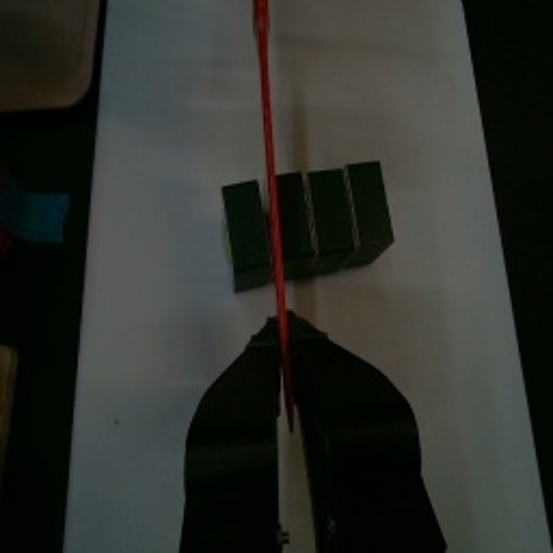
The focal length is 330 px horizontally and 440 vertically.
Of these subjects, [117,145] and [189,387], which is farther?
[117,145]

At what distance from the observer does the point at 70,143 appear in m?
0.20

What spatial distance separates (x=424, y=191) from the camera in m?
0.21

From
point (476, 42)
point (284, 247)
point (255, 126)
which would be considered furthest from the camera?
point (476, 42)

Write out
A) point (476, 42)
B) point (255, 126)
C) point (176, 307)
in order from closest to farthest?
point (176, 307) → point (255, 126) → point (476, 42)

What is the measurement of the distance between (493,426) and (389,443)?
0.15m

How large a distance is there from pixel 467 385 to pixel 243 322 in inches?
5.11

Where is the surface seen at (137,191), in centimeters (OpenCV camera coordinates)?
(-8.5, -3.9, 19.9)

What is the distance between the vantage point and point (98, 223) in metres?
0.19

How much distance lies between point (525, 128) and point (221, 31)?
21.5 cm

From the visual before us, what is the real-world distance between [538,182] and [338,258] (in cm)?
15.5

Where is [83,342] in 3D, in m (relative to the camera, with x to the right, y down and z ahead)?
(-0.105, 0.026, 0.178)

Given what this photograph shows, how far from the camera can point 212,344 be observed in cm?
18.3

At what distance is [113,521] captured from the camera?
161 mm

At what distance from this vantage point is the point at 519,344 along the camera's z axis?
19.4cm

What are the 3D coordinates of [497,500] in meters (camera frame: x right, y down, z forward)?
(0.117, 0.089, 0.175)

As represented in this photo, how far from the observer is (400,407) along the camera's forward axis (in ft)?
0.25

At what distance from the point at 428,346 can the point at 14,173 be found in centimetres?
25.7

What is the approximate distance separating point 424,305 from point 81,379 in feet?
0.64

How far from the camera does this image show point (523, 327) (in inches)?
7.75

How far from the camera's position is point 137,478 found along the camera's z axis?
166 millimetres

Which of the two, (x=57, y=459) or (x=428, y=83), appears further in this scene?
(x=428, y=83)

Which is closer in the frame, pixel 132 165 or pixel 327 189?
pixel 327 189
